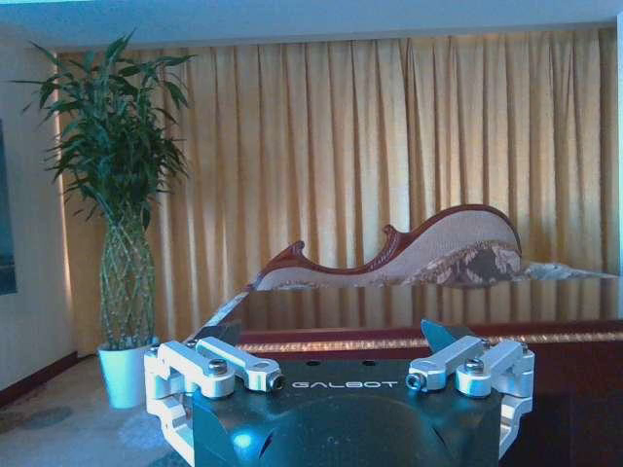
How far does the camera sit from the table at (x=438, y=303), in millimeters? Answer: Roughly 946 millimeters from the viewpoint.
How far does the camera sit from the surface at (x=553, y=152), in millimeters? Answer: Roughly 2872 millimeters from the viewpoint.
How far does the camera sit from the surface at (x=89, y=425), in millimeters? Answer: Roughly 2008 millimeters from the viewpoint.
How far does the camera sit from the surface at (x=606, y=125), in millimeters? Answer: Roughly 2834 millimeters from the viewpoint.
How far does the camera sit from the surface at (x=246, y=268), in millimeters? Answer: Roughly 2922 millimeters from the viewpoint.
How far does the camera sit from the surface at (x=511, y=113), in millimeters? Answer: Roughly 2883 millimeters from the viewpoint.
